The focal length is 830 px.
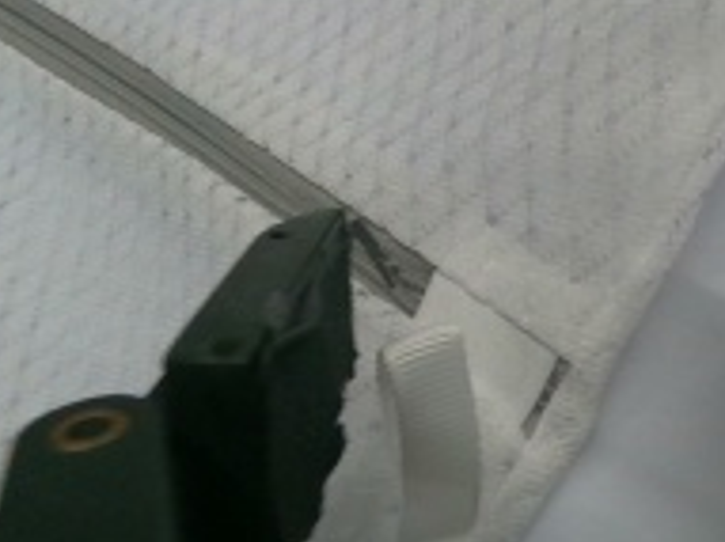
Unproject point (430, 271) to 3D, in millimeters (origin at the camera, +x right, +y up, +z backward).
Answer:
(12, 0, -141)

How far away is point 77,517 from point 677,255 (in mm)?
100

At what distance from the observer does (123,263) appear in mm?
173

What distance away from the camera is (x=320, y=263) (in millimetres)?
90

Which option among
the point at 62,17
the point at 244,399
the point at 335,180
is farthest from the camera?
the point at 62,17

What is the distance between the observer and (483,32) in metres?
0.153

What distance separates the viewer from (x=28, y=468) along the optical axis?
0.225ft

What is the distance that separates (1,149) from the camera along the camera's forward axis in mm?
194

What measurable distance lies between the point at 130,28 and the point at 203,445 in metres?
0.140

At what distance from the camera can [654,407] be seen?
0.130 m

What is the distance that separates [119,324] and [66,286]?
0.015m

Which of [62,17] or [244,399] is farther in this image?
[62,17]

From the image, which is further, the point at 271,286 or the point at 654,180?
the point at 654,180

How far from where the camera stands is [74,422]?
74 mm

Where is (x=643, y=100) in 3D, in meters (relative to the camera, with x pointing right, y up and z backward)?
(0.048, 0.029, -0.135)

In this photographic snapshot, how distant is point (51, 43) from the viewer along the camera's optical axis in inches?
7.85

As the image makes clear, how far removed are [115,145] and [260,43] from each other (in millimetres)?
37

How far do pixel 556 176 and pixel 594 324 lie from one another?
29mm

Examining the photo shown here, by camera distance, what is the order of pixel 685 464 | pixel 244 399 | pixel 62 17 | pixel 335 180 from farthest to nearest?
pixel 62 17
pixel 335 180
pixel 685 464
pixel 244 399

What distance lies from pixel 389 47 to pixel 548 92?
36 mm

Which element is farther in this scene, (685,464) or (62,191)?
(62,191)

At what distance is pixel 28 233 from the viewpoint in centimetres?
18.3

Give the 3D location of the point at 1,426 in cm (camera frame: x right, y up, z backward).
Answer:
(-6.6, -2.9, -17.0)
